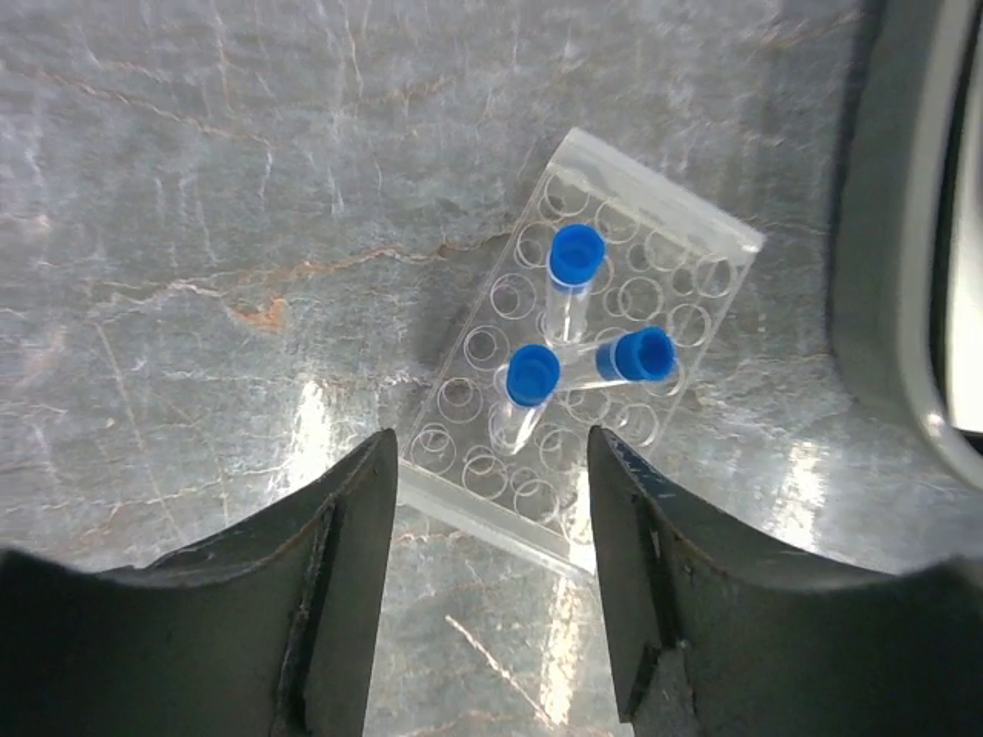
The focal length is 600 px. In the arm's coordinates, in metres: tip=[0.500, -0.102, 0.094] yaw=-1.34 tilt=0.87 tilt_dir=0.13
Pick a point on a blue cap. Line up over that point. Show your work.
Blue cap: pixel (533, 367)
Spot straight below the gripper: (472, 418)
Gap right in the image ≈ 0.010 m
Gap up in the image ≈ 0.019 m
Image right, in the arm's axes = (cos(yaw), sin(yaw)) = (cos(-1.34), sin(-1.34)) = (0.229, -0.973)
Image up, in the arm's axes = (-sin(yaw), cos(yaw)) = (0.973, 0.229)
Move = gap right × image right + gap up × image up = 0.010 × (0.229, -0.973) + 0.019 × (0.973, 0.229) = (0.021, -0.005) m
Target = tip + move = (0.500, -0.102) + (0.021, -0.005) = (0.521, -0.107) m
Length of the move = √(0.021² + (-0.005)²) = 0.022 m
Lined up before moving (within 0.02 m)? 0.022 ≥ 0.02, so no
